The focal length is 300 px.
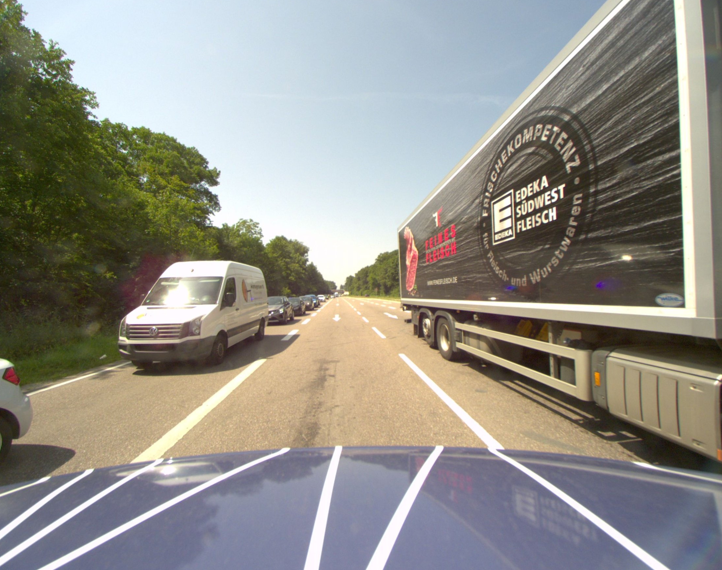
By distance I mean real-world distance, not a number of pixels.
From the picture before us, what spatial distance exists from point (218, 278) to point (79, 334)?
5.39 m

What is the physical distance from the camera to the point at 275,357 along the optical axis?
7955 millimetres

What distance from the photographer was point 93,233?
45.4ft

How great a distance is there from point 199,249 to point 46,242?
661 inches

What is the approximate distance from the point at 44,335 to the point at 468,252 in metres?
11.4

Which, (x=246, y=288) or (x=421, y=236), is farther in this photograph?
(x=246, y=288)

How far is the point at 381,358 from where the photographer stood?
25.1 ft

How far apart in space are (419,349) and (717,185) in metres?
7.11

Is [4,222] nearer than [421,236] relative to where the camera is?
No

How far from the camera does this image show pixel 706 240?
77.8 inches

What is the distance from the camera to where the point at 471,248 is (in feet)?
16.4

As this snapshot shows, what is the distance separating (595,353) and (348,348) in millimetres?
6277

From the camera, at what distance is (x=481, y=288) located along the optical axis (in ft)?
15.6

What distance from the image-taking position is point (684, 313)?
208cm

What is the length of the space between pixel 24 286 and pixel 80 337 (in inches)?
270

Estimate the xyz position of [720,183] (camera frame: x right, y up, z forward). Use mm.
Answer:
(2127, 596, 1965)

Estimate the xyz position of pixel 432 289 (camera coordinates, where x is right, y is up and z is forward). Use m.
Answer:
(1.63, -0.12, 7.02)

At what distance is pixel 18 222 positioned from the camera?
13630 millimetres

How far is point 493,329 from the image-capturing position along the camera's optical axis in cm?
551

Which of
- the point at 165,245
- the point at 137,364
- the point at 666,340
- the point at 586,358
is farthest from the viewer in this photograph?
the point at 165,245

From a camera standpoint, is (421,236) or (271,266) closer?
(421,236)

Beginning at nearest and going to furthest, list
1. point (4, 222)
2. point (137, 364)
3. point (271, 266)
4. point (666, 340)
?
point (666, 340)
point (137, 364)
point (4, 222)
point (271, 266)

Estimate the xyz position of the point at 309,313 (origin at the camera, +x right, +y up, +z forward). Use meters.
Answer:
(-4.55, -2.52, 25.90)
